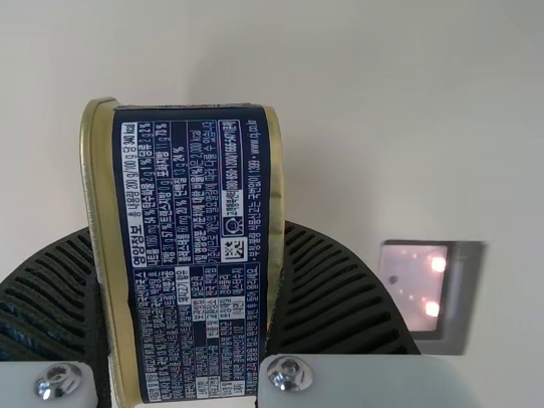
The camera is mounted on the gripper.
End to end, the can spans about 77 millimetres.
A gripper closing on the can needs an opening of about 46 millimetres.
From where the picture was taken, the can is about 96 millimetres away.
